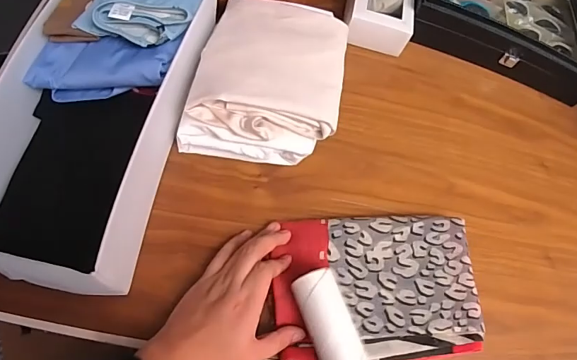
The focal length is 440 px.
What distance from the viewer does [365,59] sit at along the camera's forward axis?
1.984 feet

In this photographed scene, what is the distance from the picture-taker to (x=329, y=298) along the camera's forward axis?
0.402 m

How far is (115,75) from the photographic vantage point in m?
0.438

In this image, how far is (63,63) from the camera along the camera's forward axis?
0.468m

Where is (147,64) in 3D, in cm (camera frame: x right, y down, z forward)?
(-15.0, -12.8, 43.4)

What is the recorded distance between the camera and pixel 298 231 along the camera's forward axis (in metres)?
0.473

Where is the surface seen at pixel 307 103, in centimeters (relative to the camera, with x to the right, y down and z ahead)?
(1.9, -8.4, 47.1)

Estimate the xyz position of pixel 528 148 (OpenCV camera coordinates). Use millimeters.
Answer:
(367, -66, 606)

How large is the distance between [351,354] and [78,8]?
1.716 ft

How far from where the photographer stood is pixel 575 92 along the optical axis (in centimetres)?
63.6

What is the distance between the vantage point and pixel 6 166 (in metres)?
0.437

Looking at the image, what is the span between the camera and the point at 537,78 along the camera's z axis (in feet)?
2.095

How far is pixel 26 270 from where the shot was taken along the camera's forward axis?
38.6 cm
